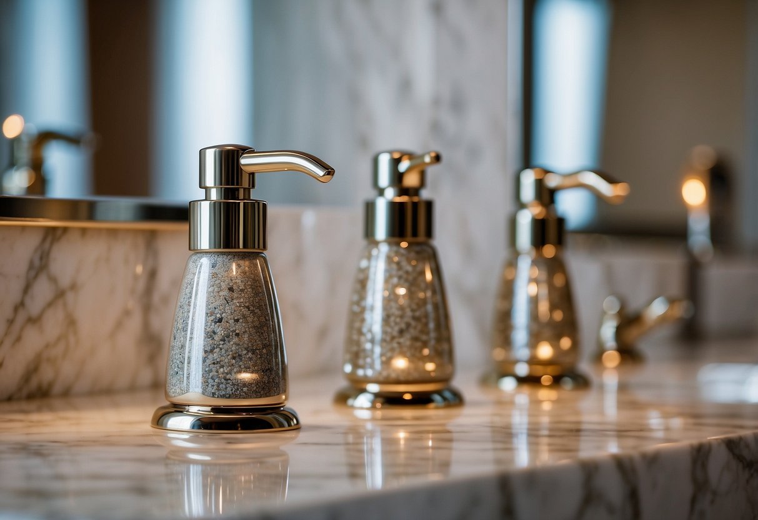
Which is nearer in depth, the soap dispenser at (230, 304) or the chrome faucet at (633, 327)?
The soap dispenser.

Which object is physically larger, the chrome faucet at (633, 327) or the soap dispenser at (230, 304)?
The soap dispenser.

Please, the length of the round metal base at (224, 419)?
~8.4 centimeters.

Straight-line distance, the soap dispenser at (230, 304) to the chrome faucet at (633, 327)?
~57.5 centimeters.

